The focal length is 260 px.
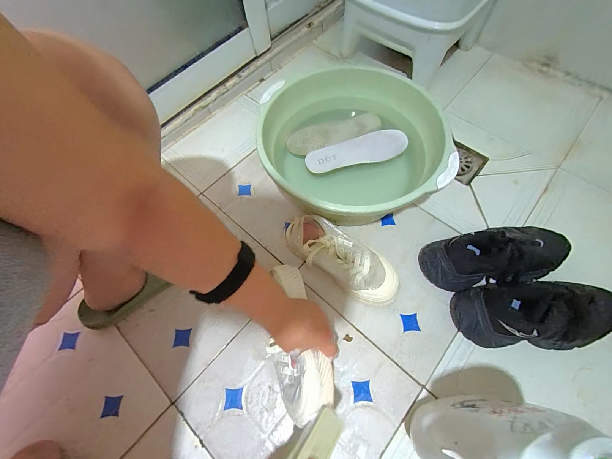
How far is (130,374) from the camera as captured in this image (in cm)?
46.3

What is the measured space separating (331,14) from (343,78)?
0.435m

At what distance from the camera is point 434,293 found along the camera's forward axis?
0.504 meters

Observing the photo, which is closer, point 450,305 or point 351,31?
point 450,305

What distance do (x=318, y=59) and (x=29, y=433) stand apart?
107.2 cm

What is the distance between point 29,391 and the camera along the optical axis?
448 mm

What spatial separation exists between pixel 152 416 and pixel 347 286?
39.5 centimetres

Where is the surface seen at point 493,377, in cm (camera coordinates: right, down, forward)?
(31.3, 24.7, 43.2)

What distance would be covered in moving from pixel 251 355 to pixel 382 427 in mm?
245

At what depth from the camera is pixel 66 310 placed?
498 mm

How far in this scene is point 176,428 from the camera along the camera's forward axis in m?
0.425

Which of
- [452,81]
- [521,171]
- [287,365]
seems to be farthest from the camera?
[452,81]

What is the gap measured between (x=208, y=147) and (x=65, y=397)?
576 millimetres

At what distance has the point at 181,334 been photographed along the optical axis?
48.9 centimetres

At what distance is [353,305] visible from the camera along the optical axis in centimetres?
49.6

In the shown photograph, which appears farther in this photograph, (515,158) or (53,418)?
(515,158)

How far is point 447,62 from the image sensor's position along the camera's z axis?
0.789 meters

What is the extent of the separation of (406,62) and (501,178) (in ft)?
1.349

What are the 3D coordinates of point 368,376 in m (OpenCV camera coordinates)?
(0.109, 0.255, 0.449)

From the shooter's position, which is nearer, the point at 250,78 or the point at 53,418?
the point at 53,418

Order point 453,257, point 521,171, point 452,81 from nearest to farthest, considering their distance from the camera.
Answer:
point 453,257 < point 521,171 < point 452,81

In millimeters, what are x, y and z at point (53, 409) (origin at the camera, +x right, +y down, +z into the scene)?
(-429, 306, 439)

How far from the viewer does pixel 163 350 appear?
1.569ft
